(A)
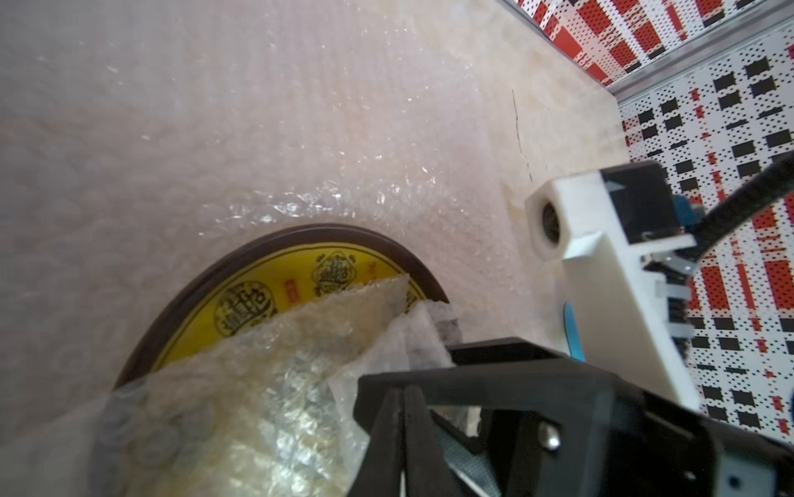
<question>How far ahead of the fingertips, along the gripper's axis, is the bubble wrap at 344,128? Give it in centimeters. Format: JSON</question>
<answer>{"value_cm": 11.0}</answer>
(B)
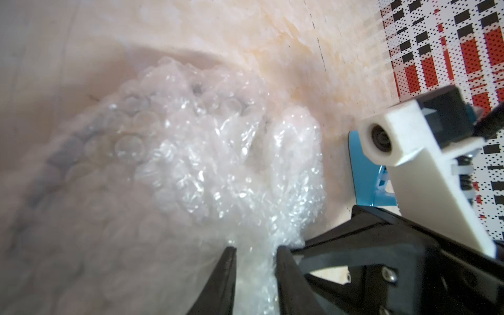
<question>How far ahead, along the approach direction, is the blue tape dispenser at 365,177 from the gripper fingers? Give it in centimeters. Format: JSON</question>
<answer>{"value_cm": 13.4}</answer>
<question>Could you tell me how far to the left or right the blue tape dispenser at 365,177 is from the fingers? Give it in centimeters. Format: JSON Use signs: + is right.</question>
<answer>{"right_cm": 14.9}</answer>
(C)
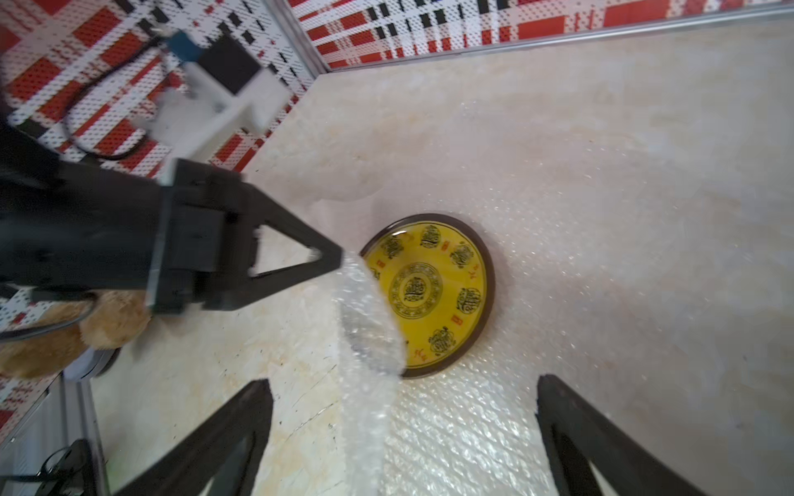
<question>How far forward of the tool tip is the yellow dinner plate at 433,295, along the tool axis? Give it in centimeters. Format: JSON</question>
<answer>{"value_cm": 15.3}</answer>
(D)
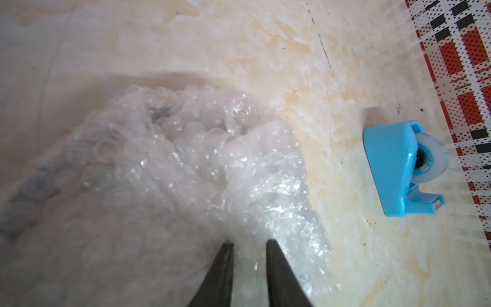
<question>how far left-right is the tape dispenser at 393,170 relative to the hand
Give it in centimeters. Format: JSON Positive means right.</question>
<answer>{"right_cm": 16.2}</answer>
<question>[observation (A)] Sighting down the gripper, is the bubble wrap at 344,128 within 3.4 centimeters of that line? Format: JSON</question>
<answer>{"value": false}</answer>
